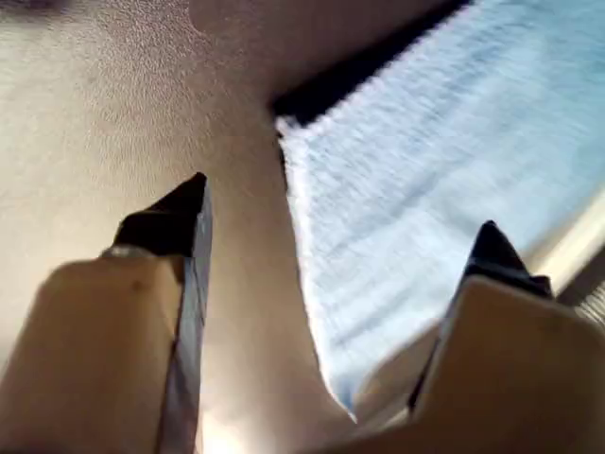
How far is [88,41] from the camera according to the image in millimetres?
94
